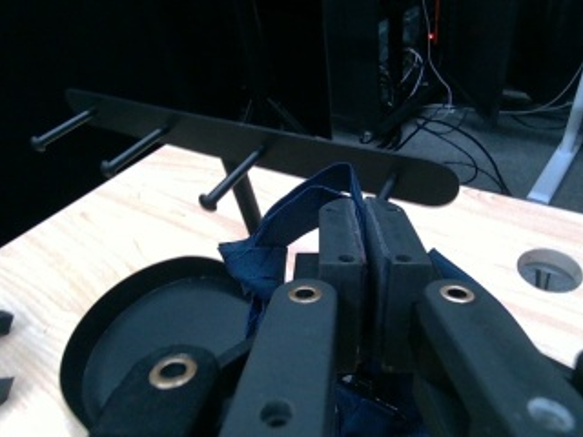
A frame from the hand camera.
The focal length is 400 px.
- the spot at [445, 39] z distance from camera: 164 cm
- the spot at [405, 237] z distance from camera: 9 cm
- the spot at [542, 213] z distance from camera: 36 cm
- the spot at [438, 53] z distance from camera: 168 cm
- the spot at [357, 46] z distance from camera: 141 cm
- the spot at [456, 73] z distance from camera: 164 cm
